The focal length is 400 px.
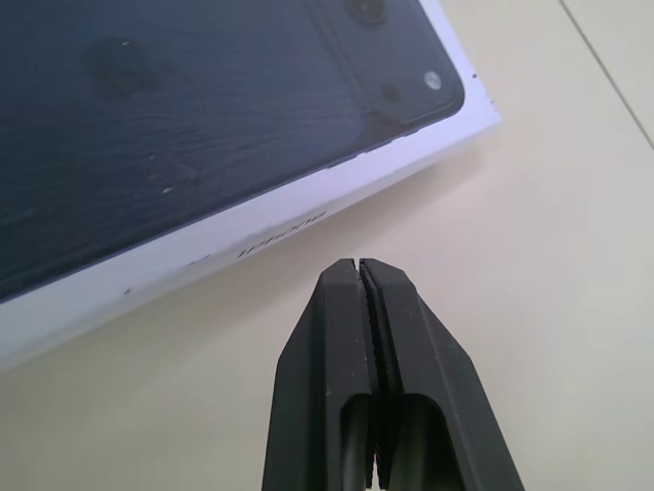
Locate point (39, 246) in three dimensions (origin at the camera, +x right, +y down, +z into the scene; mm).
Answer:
(-56, 0, 79)

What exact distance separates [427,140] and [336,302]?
7.4 centimetres

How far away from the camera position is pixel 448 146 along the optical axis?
0.427 feet

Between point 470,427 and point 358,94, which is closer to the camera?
point 470,427

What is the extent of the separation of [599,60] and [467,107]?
130mm

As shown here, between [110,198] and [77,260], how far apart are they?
0.051ft

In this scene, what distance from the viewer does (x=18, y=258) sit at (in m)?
0.078

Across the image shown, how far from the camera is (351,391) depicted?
58mm

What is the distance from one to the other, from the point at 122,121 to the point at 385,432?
8.5 cm

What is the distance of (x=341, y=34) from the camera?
0.119 m

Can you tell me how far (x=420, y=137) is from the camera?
12.5 centimetres

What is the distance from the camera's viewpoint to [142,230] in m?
0.089

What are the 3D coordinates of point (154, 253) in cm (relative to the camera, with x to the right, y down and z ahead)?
(-3.7, 0.2, 8.9)

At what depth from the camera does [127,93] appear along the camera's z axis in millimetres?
93

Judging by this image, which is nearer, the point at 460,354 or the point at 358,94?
the point at 460,354

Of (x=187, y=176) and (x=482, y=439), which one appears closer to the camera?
(x=482, y=439)

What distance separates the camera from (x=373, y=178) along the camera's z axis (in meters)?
0.114

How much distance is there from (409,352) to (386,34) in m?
0.105

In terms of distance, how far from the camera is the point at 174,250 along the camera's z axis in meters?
0.091

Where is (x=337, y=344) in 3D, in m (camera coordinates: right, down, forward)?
(0.003, 0.016, 0.065)
